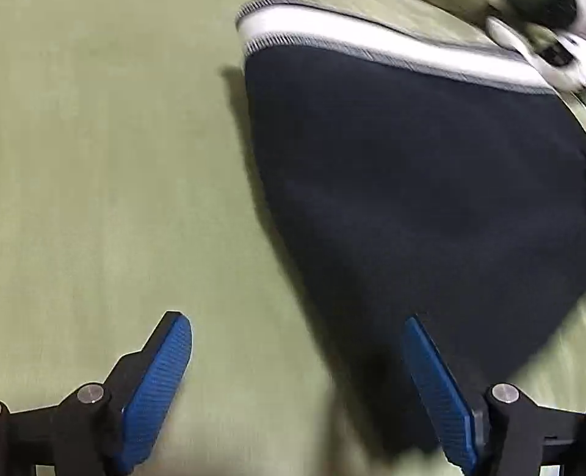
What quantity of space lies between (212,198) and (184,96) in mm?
90

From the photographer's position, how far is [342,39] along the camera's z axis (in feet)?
0.735

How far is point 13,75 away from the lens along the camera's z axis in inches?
7.77

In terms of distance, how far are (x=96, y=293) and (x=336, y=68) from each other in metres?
0.181

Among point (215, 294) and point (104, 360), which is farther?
point (215, 294)

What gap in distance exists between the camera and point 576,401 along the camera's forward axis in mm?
207

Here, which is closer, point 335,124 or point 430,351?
point 430,351

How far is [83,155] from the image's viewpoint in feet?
0.607

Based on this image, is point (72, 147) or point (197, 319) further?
point (72, 147)

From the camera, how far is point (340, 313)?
0.166 m

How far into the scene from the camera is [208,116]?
232mm

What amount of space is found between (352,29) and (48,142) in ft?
0.698

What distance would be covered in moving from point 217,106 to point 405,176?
0.133 meters

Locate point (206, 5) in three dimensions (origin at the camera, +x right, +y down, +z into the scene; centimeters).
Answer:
(-8.9, -23.3, 31.9)

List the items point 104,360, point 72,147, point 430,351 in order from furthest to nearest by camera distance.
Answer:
point 72,147
point 104,360
point 430,351

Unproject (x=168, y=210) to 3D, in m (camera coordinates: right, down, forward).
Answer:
(-0.064, -0.014, 0.185)

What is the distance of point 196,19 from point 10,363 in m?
0.314

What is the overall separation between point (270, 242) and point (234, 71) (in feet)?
0.508

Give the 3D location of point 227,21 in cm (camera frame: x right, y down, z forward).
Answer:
(-6.4, -20.7, 31.3)

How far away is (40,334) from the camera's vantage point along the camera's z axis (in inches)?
5.14

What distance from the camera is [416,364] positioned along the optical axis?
3.85 inches

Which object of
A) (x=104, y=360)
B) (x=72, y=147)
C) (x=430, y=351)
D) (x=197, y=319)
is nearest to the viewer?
(x=430, y=351)

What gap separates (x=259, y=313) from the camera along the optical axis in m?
0.171
